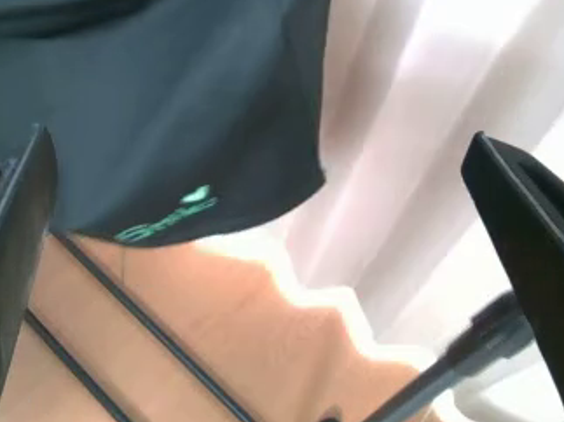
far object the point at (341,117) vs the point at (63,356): point at (63,356)
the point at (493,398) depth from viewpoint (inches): 44.8
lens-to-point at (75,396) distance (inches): 42.0
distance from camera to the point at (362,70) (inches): 34.1
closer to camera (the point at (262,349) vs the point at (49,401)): point at (49,401)
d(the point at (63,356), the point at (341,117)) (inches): 28.3
